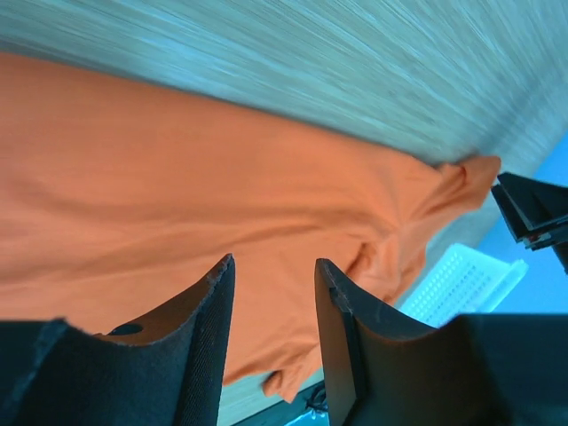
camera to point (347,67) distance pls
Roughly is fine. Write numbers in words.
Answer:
ten inches
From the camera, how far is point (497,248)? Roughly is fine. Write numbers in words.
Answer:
thirty inches
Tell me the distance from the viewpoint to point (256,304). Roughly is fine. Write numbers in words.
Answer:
fourteen inches
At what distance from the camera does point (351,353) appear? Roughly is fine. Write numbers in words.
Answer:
three inches
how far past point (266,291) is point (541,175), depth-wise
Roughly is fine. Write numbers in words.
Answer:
fifteen inches
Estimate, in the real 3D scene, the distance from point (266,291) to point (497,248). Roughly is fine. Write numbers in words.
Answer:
twenty-five inches
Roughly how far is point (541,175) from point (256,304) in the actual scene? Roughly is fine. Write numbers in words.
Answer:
twenty-eight inches
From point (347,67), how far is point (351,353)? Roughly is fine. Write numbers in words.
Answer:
nine inches
